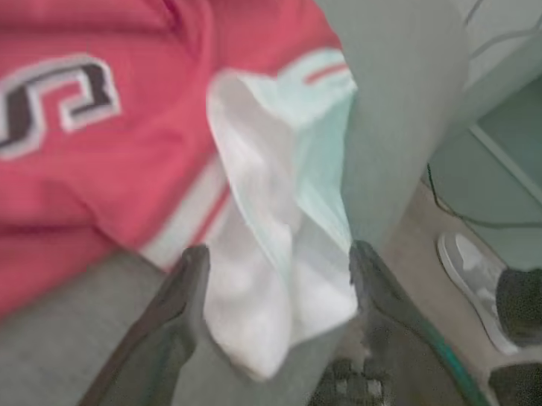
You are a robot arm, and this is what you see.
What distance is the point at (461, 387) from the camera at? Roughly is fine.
6 cm
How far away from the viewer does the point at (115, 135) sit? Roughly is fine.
13 cm
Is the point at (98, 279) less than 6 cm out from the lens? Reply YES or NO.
NO
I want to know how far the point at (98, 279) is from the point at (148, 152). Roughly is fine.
5 cm
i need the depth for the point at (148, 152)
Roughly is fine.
13 cm
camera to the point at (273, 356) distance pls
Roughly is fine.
12 cm
